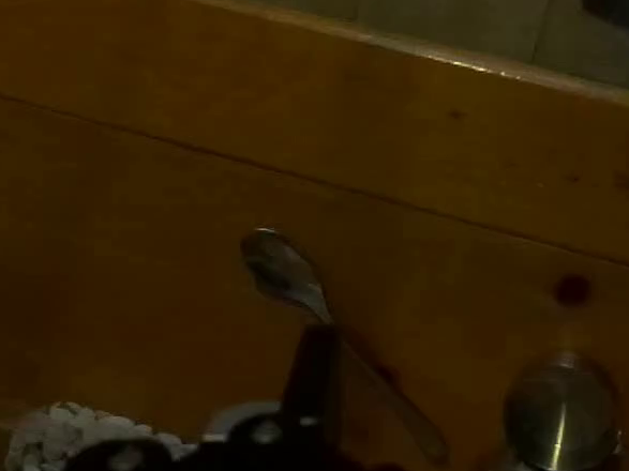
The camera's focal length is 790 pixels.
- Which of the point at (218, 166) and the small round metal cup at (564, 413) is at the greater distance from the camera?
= point at (218, 166)
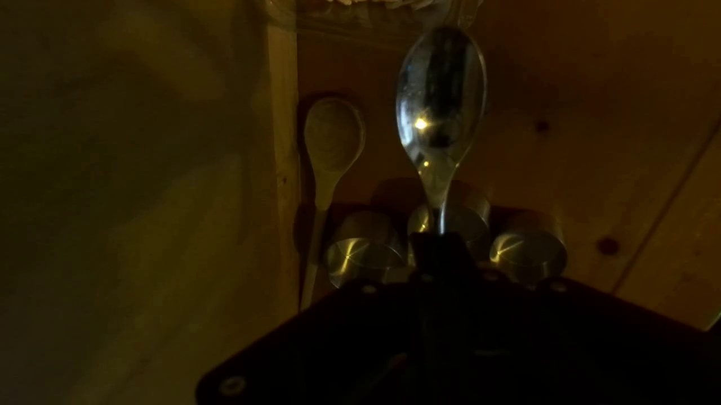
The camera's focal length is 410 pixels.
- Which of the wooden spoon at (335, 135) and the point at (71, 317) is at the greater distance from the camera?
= wooden spoon at (335, 135)
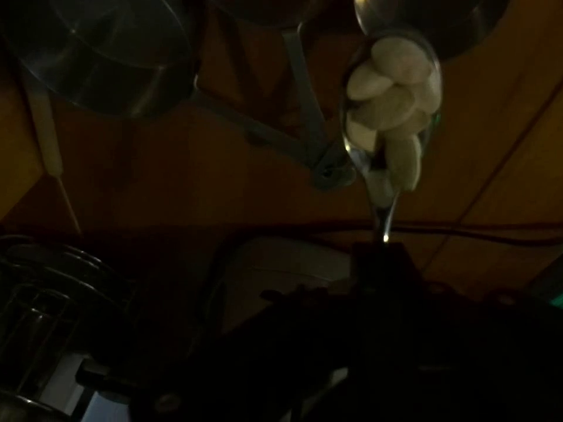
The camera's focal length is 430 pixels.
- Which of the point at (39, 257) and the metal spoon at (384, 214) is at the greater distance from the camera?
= point at (39, 257)
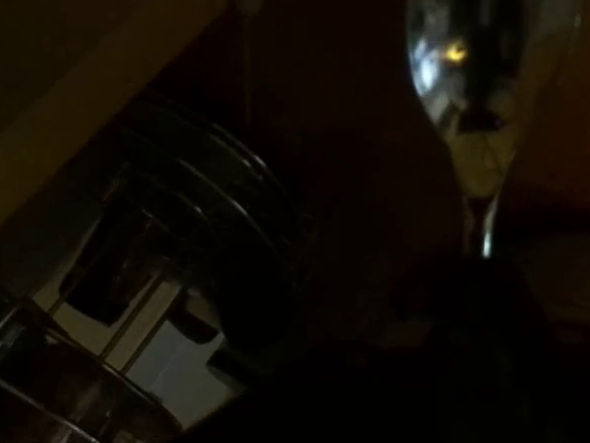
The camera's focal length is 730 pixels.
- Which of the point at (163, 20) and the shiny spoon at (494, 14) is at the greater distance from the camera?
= point at (163, 20)
